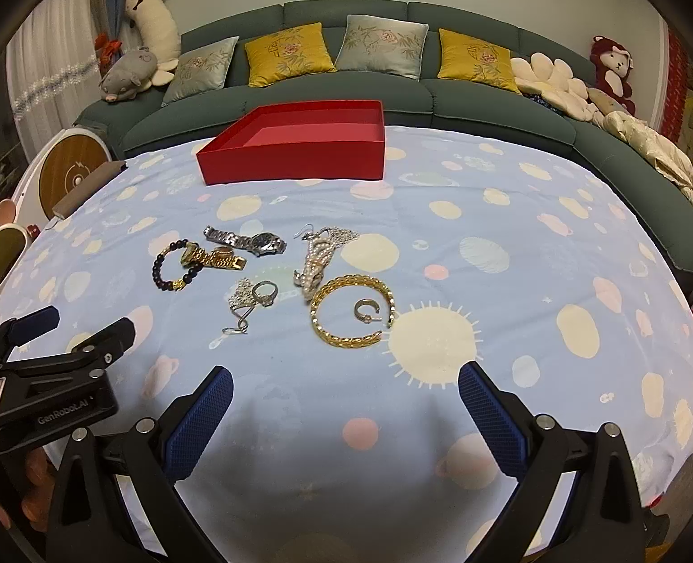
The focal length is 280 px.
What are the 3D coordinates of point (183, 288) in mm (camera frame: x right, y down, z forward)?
(-140, 6, 208)

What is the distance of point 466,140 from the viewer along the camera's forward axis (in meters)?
0.420

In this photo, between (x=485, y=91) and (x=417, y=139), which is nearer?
(x=417, y=139)

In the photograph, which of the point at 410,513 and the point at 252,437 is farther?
the point at 252,437

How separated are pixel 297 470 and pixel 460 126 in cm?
108.1

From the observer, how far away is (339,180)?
0.312m

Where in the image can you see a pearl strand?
[316,266]

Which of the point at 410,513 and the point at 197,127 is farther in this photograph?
the point at 197,127

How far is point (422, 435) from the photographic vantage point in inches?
5.18

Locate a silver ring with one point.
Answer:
(266, 292)

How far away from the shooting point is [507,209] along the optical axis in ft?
0.898

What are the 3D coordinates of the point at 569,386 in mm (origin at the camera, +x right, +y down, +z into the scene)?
(158, 74, 138)

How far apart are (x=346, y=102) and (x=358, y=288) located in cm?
40.6

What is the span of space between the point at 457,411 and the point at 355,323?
0.088 m

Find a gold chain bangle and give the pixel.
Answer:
(354,316)

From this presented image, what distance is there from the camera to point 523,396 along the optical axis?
14.0 centimetres

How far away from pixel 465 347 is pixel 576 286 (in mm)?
149

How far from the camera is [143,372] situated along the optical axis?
155mm

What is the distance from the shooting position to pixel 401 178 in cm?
31.4

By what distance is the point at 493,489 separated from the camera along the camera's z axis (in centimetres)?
10.4
